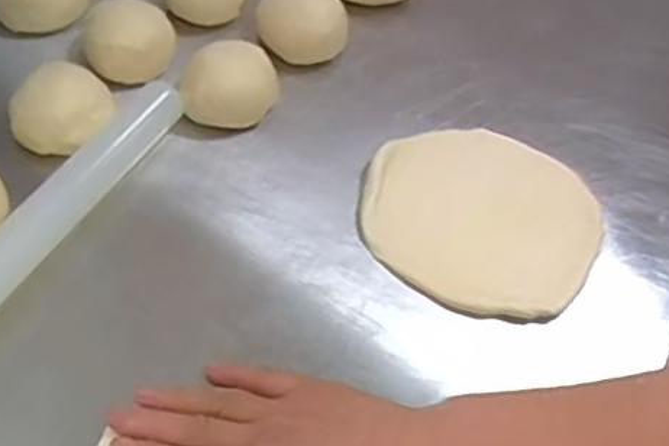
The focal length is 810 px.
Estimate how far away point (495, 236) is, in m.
0.500
